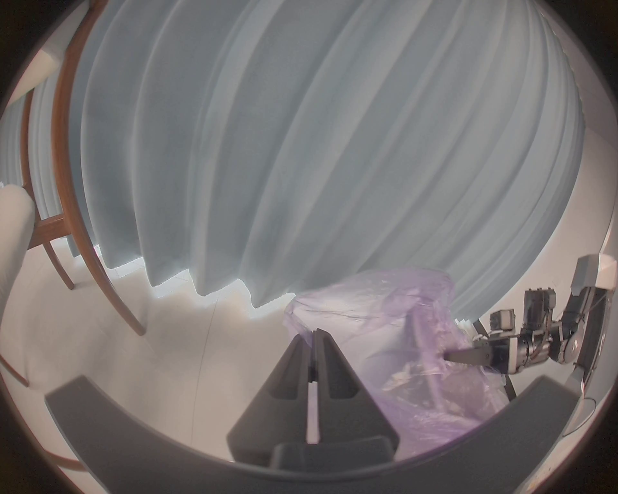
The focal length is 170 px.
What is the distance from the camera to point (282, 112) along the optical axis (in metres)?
0.259

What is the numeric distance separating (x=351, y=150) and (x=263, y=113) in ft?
0.573

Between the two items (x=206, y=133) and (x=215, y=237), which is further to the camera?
(x=215, y=237)

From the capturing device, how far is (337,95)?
0.232 m

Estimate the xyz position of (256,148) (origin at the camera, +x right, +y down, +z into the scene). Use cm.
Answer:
(-10.1, -18.8, 28.1)

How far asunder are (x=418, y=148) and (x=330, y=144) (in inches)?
9.06

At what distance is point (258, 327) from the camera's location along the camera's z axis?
0.515m

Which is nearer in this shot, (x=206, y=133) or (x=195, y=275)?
(x=206, y=133)

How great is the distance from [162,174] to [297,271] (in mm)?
456

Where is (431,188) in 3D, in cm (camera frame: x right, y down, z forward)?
(36.1, -17.5, 40.8)

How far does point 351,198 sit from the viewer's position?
0.421 m

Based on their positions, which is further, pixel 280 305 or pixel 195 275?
pixel 280 305

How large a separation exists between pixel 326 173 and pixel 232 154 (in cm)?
17.0

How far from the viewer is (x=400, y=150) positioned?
1.089 feet

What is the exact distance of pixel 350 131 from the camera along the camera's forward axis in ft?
0.759

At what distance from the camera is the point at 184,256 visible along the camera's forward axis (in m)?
0.460

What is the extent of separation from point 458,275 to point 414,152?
2.156ft

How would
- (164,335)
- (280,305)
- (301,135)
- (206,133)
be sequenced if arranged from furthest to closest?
(280,305) → (164,335) → (301,135) → (206,133)

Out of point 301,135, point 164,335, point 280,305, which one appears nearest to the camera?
point 301,135

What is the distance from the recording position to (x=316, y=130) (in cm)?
27.7

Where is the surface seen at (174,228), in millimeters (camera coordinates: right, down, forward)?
(-365, -51, 375)

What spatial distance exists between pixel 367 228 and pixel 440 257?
378mm

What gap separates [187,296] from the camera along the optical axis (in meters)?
0.472
